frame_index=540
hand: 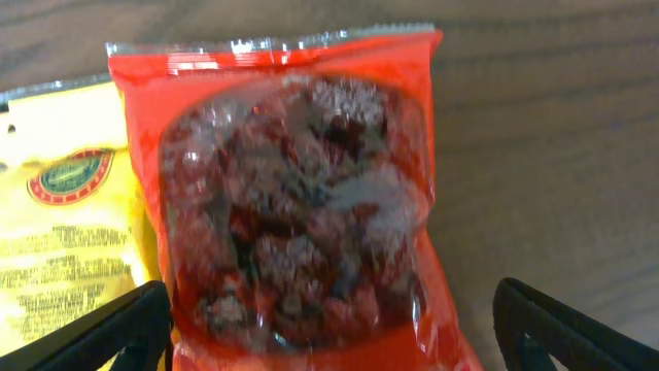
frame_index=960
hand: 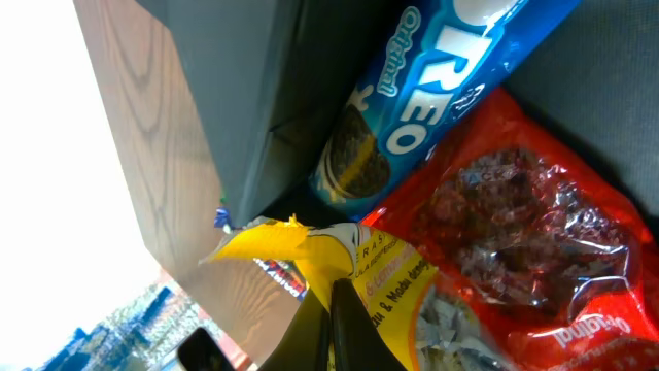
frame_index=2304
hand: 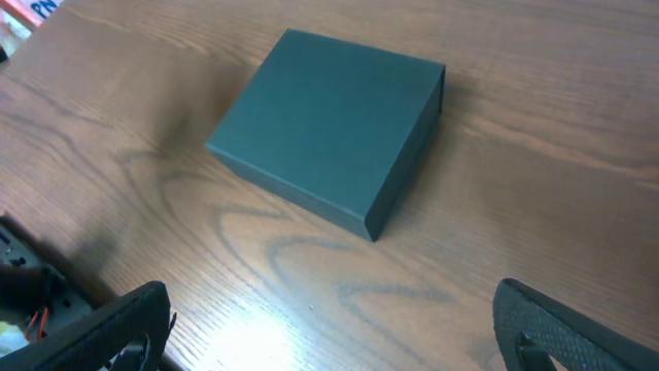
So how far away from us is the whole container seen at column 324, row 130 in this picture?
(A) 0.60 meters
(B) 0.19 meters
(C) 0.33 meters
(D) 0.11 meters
C
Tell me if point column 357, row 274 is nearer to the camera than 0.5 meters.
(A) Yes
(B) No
A
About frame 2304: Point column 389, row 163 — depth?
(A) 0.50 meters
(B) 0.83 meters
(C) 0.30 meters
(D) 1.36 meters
C
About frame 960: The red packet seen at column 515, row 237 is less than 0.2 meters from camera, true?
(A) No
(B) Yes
B
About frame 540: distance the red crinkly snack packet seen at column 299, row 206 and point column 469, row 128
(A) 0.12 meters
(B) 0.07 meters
B
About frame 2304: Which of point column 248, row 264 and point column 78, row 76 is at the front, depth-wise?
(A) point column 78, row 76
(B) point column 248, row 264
B
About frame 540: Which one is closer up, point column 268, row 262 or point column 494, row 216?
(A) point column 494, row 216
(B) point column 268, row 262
B
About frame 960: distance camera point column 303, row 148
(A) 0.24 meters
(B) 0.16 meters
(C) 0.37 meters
B
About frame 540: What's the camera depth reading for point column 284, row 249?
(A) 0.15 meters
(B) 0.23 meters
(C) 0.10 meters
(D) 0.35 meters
C
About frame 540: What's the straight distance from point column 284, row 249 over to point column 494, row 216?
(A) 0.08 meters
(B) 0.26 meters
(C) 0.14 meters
A
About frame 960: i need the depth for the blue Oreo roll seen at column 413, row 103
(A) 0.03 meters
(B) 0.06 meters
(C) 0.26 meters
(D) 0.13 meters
D
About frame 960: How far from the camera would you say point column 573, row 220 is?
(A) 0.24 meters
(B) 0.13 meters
B
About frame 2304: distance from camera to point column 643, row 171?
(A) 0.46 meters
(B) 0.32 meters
B
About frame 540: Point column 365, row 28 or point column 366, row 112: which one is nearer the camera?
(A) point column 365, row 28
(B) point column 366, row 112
B
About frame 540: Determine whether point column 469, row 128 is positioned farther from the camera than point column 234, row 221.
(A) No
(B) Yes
B
